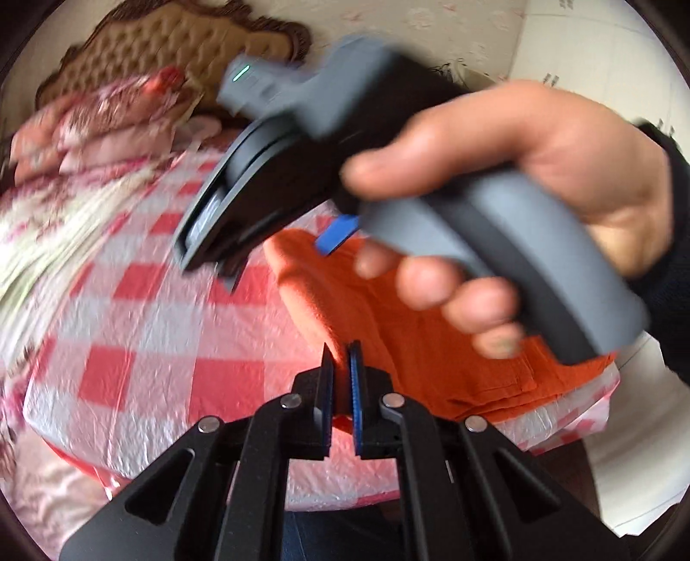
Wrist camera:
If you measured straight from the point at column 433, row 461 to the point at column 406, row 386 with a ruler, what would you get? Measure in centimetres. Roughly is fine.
13 centimetres

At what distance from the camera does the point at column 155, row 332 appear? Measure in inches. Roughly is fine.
7 inches

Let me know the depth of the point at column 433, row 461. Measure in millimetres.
54 millimetres

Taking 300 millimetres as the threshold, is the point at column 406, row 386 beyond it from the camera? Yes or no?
No

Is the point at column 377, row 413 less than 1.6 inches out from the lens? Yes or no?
No

